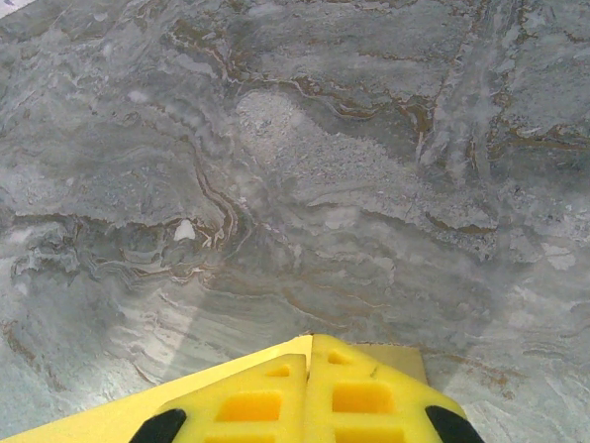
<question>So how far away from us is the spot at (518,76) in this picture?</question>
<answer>~238 millimetres</answer>
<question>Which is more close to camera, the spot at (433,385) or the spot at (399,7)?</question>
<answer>the spot at (433,385)</answer>
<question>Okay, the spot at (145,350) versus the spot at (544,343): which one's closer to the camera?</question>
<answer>the spot at (544,343)</answer>
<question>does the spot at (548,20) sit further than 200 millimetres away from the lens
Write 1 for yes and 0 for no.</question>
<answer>1</answer>
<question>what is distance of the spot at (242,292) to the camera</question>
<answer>~275 millimetres</answer>
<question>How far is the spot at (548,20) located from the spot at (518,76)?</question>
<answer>~43 millimetres</answer>
